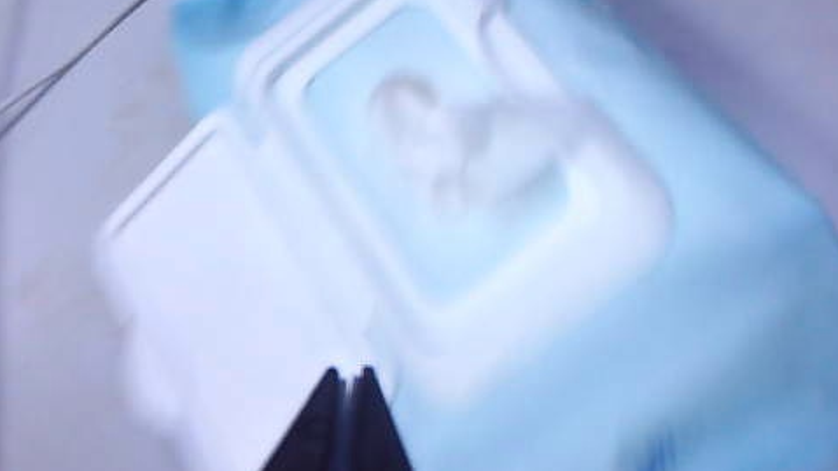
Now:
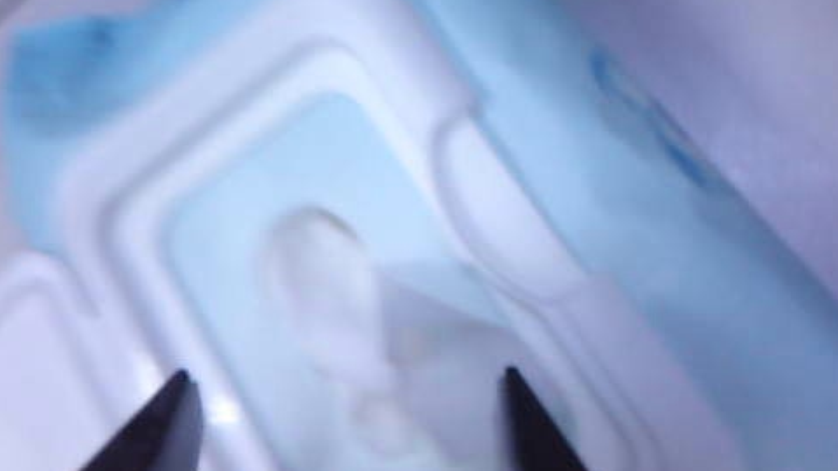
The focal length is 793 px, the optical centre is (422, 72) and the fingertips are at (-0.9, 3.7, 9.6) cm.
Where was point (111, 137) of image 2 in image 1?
[268, 38]
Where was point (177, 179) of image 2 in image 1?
[314, 59]
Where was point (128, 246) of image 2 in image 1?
[283, 101]
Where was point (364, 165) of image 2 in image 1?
[434, 44]
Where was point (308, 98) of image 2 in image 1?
[397, 8]
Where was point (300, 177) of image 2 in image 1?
[393, 55]
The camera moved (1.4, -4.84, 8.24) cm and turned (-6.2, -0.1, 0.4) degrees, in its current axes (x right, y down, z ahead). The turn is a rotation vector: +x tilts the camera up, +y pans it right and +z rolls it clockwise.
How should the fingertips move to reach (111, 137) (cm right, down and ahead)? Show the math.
In image 1: (268, 38)
Lens distortion: small
With the camera's turn undone = (268, 38) rotated by (6.2, 0.1, -0.4) degrees = (267, -48)
Parallax in y = -48 - 137 = -185 px
Pixels from centre = -48 - 72 = -120 px
Depth = (focal length * move down - pixels from centre * move ahead) / parallax = (793 * (-4.84) - (-120) * 8.24) / (-185) = (-3838.12 - (-988.8)) / (-185) = -2849.32 / (-185) = 15.4 cm
Right of the camera = (x - centre x) * depth / focal length = (111 - 422) * 15.4 / 793 = -6.0 cm
Down from the camera = (y - centre y) * depth / focal length = (137 - 72) * 15.4 / 793 = 1.3 cm
Offset = (right, down, depth) - fingertips = (-6.0, 1.3, 15.4) - (-0.9, 3.7, 9.6) = (-5.1, -2.4, 5.8) cm
Between the fingers? no
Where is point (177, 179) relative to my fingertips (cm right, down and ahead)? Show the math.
In image 1: (314, 59)
Lens distortion: small
With the camera's turn undone = (314, 59) rotated by (6.2, 0.1, -0.4) degrees = (314, -27)
Parallax in y = -27 - 179 = -206 px
Pixels from centre = -27 - 72 = -99 px
Depth = (focal length * move down - pixels from centre * move ahead) / parallax = (793 * (-4.84) - (-99) * 8.24) / (-206) = (-3838.12 - (-815.76)) / (-206) = -3022.36 / (-206) = 14.7 cm
Right of the camera = (x - centre x) * depth / focal length = (177 - 422) * 14.7 / 793 = -4.5 cm
Down from the camera = (y - centre y) * depth / focal length = (179 - 72) * 14.7 / 793 = 2.0 cm
Offset = (right, down, depth) - fingertips = (-4.5, 2.0, 14.7) - (-0.9, 3.7, 9.6) = (-3.6, -1.7, 5.1) cm
Between the fingers? no
